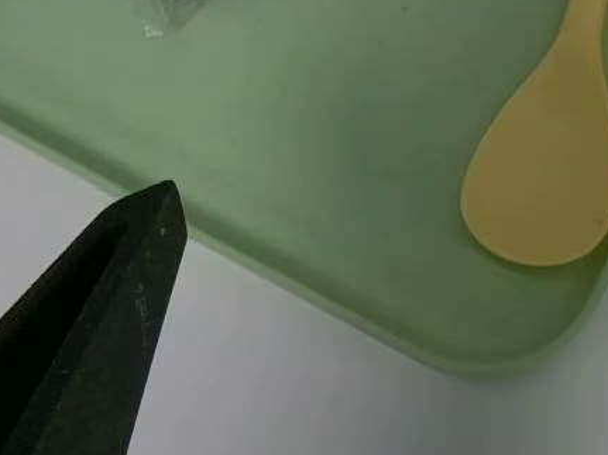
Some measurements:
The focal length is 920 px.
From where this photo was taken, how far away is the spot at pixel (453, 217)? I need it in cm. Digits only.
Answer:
25.8
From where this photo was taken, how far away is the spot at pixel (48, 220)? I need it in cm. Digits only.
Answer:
29.7
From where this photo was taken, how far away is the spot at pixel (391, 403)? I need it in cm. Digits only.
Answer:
25.9
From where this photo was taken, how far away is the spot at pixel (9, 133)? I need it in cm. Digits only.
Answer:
30.1
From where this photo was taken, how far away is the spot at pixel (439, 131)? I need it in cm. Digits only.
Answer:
26.1
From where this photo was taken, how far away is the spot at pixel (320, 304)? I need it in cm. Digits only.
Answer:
26.6
